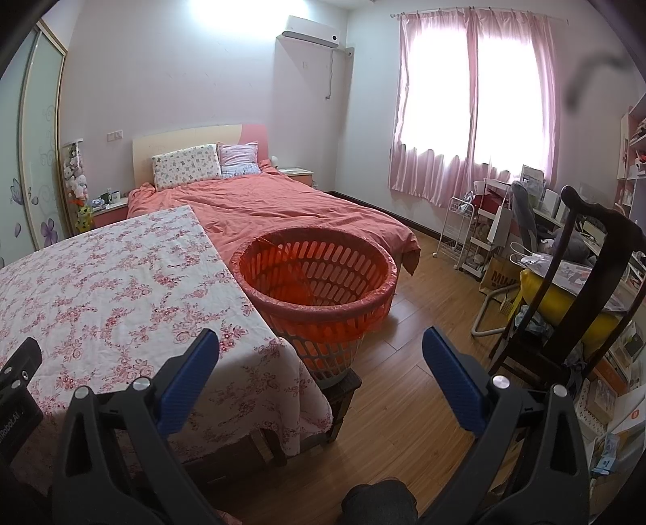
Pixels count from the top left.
Prompt: Compute the depth of pixel (365, 341) in camera coordinates. Use a full sentence.
Response: The z-distance from the camera to pixel (365, 341) is 119.7 cm.

Prompt: How far into the scene is pixel (276, 411), counting from the camera? Use a full sentence.
Response: The distance from the camera to pixel (276, 411) is 27.8 cm.

Prompt: How far off is the orange slatted basket @ (319, 283) from the bed @ (263, 210)? Use a full sentence.
Response: The orange slatted basket @ (319, 283) lies at a distance from the bed @ (263, 210) of about 96.3 cm.

Prompt: Depth of the bed @ (263, 210) from the viewer? Use a full sentence.
Response: The range from the camera to the bed @ (263, 210) is 140.6 cm.

Prompt: distance camera pixel (230, 372)
Use a full sentence.
Response: The range from the camera to pixel (230, 372) is 21.1 cm.

